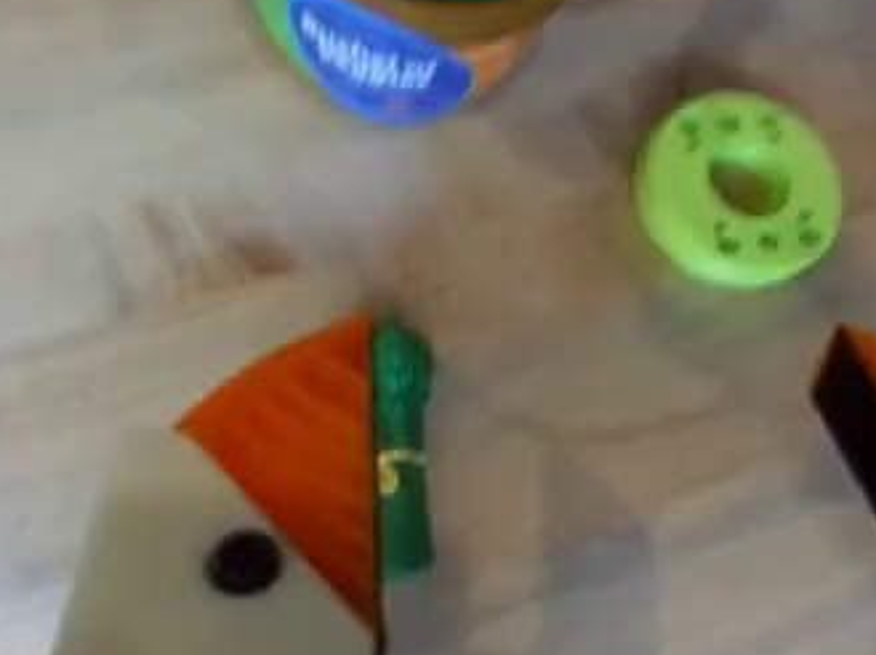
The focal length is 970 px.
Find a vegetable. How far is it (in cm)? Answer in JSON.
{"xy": [400, 445], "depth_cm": 35.7}
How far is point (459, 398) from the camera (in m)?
0.394
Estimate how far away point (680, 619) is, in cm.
37.8
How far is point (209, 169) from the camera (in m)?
0.416
